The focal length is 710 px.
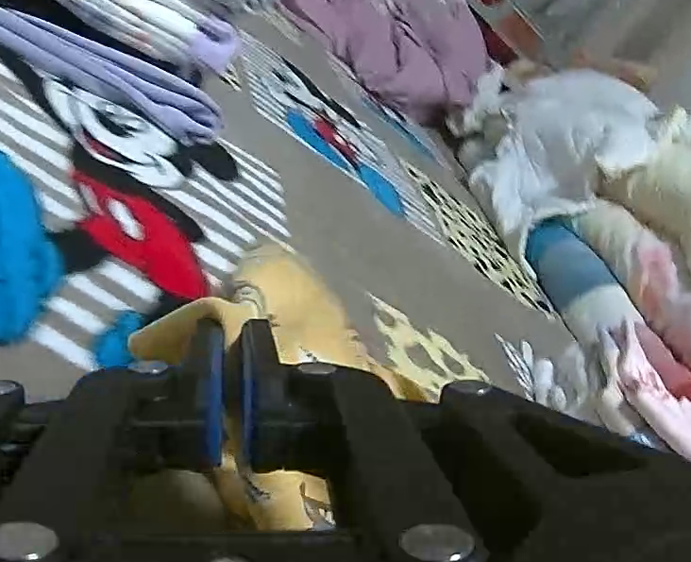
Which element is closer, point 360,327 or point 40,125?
point 40,125

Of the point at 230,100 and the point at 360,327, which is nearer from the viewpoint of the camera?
the point at 360,327

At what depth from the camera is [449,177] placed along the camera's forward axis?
129.0cm

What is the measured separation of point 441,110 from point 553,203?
47.9 centimetres

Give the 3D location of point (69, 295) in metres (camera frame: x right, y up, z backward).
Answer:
(-0.112, -0.008, -0.273)

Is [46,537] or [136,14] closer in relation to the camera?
[46,537]

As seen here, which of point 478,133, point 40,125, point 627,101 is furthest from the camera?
point 478,133

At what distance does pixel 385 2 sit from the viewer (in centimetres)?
150.6

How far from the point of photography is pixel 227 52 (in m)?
0.500

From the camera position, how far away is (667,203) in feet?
3.388

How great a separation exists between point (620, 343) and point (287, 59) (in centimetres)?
64.3

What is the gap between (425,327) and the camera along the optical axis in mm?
581

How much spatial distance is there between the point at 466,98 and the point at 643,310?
73.2 cm

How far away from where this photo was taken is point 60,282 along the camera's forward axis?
273 mm

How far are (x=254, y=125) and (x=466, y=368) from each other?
0.296 meters

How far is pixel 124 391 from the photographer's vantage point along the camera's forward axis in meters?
0.095

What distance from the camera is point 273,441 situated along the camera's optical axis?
100 mm

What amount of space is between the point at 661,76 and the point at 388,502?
2161 millimetres

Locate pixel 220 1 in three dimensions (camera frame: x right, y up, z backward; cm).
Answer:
(-8.5, 19.6, -46.3)

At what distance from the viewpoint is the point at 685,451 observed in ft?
1.828

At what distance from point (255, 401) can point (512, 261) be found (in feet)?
3.444

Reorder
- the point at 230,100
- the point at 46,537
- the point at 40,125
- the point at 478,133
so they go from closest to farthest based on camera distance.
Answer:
the point at 46,537
the point at 40,125
the point at 230,100
the point at 478,133

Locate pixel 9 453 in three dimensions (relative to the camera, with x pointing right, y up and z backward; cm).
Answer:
(-4.1, -2.3, -8.0)
